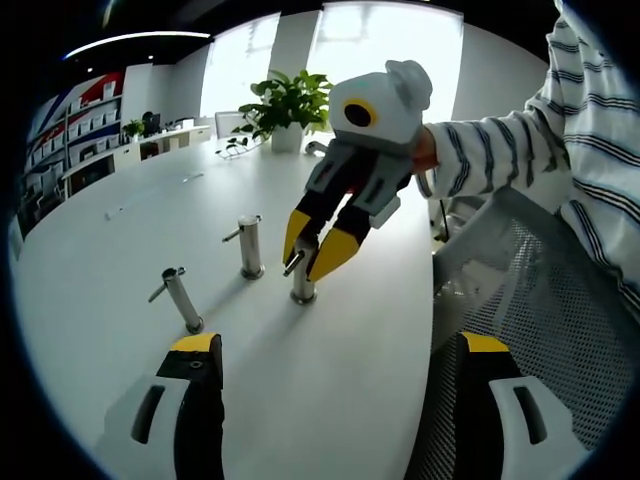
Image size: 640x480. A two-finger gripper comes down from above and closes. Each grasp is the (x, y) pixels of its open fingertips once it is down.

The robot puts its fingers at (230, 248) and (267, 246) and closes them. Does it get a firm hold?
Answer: Yes

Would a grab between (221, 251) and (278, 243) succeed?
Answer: Yes

